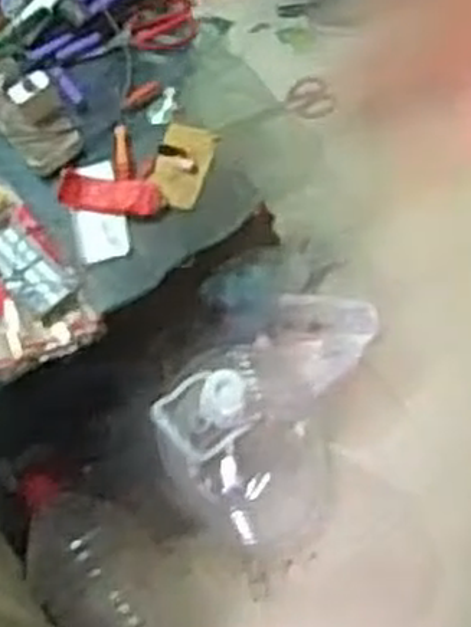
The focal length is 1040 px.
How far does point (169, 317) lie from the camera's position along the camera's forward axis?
159.4 cm

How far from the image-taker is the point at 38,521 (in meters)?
1.42

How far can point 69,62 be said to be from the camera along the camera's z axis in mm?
1370

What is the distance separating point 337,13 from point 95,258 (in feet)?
3.10

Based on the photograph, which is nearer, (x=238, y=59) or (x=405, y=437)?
(x=405, y=437)

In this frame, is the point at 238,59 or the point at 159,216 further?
the point at 238,59

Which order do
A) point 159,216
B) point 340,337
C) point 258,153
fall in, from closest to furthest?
point 159,216, point 340,337, point 258,153

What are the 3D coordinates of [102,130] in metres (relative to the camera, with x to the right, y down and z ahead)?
(-0.175, -0.243, 1.372)

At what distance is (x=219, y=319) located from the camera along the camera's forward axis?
5.232ft

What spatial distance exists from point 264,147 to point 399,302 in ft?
1.14

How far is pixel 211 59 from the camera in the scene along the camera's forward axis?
1.78m

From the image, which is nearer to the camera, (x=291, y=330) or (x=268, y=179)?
(x=291, y=330)

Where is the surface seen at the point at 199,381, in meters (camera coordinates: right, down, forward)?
(-0.041, 0.078, 1.220)

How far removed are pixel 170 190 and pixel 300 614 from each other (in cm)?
61.0

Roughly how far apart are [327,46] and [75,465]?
2.795 feet

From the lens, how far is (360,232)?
5.218ft

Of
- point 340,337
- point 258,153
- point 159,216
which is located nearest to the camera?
point 159,216

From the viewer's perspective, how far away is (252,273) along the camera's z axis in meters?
1.59

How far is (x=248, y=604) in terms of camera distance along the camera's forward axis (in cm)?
147.1

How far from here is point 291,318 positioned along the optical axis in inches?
59.68

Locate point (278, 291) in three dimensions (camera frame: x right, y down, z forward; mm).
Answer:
(66, -35, 1579)

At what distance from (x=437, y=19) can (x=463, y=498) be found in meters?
0.75

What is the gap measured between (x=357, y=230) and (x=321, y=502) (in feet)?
1.34
